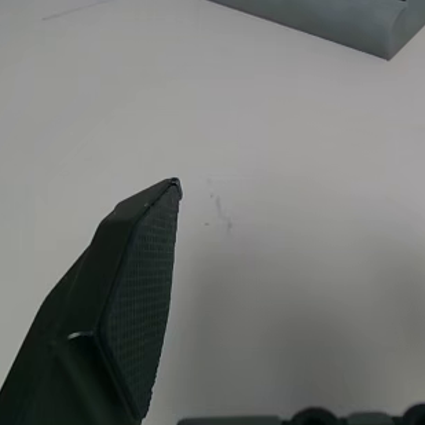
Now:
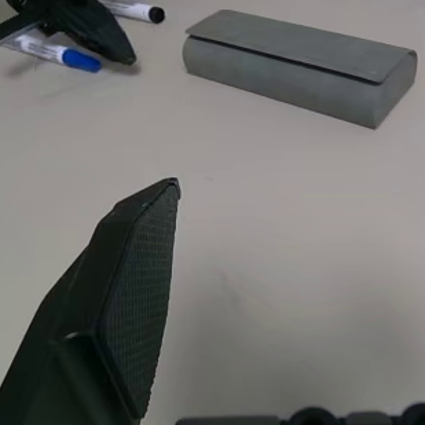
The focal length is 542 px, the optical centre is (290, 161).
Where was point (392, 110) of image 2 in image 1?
[409, 42]
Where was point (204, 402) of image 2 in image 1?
[188, 323]
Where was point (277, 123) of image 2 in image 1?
[286, 50]
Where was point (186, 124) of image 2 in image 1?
[192, 48]
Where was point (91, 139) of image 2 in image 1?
[94, 60]
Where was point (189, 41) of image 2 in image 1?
out of view
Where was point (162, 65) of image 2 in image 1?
out of view
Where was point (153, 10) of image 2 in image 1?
out of view
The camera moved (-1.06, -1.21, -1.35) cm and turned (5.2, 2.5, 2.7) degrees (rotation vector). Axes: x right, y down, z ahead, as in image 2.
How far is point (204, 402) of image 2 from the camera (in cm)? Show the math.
In image 1: (188, 323)
Lens distortion: small
With the camera's turn undone = (188, 323) rotated by (-5.2, -2.5, -2.7) degrees = (169, 385)
Parallax in x = 169 − 204 = -35 px
Pixels from centre = 169 − 290 = -121 px
Depth = (focal length × move right − pixels from centre × move ahead) ÷ parallax = (542 × (-1.06) − (-121) × (-1.35)) ÷ (-35) = (-574.52 − 163.35) ÷ (-35) = -737.87 ÷ (-35) = 21.1 cm
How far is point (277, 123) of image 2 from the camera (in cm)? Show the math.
In image 1: (286, 50)
Lens distortion: small
With the camera's turn undone = (286, 50) rotated by (-5.2, -2.5, -2.7) degrees = (259, 101)
Parallax in y = 101 − 123 = -22 px
Pixels from centre = 101 − 161 = -60 px
Depth = (focal length × move down − pixels from centre × move ahead) ÷ parallax = (542 × (-1.21) − (-60) × (-1.35)) ÷ (-22) = (-655.82 − 81) ÷ (-22) = -736.82 ÷ (-22) = 33.5 cm
